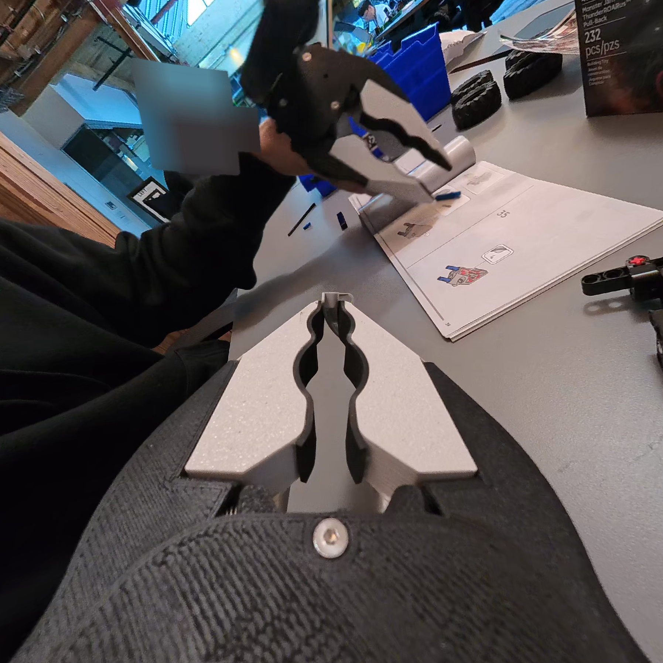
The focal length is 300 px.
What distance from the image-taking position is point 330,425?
203 millimetres

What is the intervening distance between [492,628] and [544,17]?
791 millimetres

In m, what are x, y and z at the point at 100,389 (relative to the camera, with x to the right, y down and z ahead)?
(-0.221, 0.054, 0.283)

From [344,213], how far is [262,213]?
160 mm

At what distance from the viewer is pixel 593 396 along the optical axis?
12.7cm

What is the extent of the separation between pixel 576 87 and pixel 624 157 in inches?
6.32

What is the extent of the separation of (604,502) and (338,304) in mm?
123

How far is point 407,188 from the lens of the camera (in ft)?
0.867

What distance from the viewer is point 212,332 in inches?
22.68

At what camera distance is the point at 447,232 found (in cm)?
26.5

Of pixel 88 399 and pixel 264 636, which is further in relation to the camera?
pixel 88 399

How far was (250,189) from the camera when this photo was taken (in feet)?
1.045

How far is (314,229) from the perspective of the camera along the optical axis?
488 millimetres

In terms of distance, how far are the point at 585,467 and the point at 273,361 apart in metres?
0.125

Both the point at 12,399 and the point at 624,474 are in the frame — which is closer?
the point at 624,474

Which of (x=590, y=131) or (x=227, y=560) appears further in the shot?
(x=590, y=131)

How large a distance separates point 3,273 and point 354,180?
0.346 meters

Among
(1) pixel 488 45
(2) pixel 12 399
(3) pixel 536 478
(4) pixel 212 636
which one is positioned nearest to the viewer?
(4) pixel 212 636

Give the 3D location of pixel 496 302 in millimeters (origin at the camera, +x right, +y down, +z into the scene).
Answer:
(103, -19, 186)

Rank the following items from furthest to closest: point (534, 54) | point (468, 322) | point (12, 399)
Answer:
point (534, 54)
point (12, 399)
point (468, 322)

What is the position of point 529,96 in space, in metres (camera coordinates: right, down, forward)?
(0.226, -0.269, 0.339)

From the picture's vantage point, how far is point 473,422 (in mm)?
75

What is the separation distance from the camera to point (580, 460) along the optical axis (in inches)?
4.58
